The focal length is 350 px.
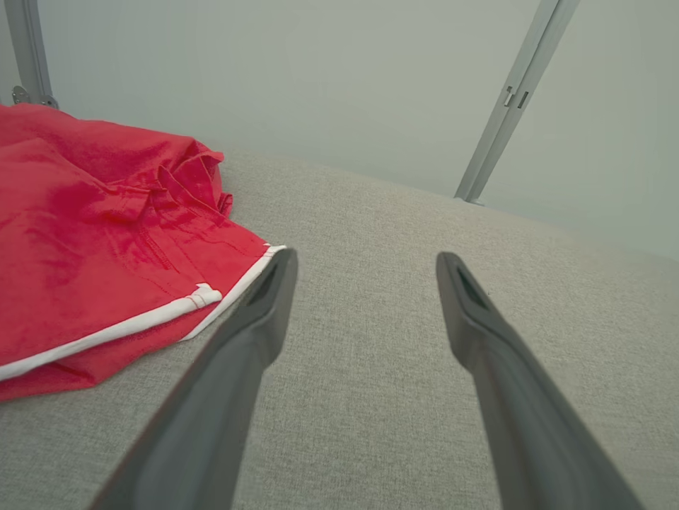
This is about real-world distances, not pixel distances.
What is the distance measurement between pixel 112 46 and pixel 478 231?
0.77 metres

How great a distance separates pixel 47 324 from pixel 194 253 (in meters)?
0.11

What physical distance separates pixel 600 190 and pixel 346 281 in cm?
78.0

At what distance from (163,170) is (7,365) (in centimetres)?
17.7

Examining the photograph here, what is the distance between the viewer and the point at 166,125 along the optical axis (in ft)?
2.43

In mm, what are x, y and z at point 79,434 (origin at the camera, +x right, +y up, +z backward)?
(-130, -90, -173)

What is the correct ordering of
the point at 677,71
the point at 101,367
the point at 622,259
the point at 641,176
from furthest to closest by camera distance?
1. the point at 641,176
2. the point at 677,71
3. the point at 622,259
4. the point at 101,367

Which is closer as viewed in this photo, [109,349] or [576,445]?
[576,445]

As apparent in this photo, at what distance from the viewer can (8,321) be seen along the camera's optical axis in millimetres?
161

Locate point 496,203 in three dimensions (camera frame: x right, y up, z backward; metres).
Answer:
(0.374, 0.122, -0.799)

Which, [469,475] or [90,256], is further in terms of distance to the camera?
[90,256]

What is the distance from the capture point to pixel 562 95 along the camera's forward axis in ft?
2.13

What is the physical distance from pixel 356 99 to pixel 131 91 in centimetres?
46.9

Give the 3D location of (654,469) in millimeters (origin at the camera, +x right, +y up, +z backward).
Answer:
(212, -145, -216)

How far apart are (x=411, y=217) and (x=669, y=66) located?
66.7 centimetres

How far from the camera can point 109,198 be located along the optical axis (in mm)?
258

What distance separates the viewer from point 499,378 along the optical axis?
0.220 feet

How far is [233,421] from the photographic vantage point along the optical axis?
0.218 feet

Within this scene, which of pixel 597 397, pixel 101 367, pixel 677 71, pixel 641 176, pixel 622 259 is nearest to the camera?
pixel 101 367

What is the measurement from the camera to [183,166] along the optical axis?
28.9cm

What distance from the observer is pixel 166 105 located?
719 millimetres

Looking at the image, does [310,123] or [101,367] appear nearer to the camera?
[101,367]

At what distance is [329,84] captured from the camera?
2.193 feet
